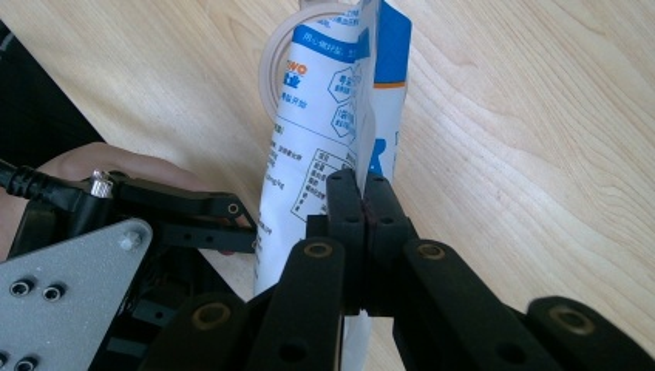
Query: What's the distance from my viewpoint to the spot at (640, 192)? Give it in cm. No need to be exact. Number only.
Result: 27
Query: distance from the spot at (598, 294) to the spot at (254, 159)? Give it in cm. No need to be exact. Number only.
Result: 30
Query: How far from the camera would you say the spot at (47, 118) is? Give it in cm. No need to be exact. Number only.
Result: 27
Query: Can you tell how far the spot at (193, 64) is from the camera? Give it in cm. No need to be exact. Number only.
Result: 26
Query: Are the camera and the spot at (598, 294) separated by more than 50 cm?
Result: Nope.
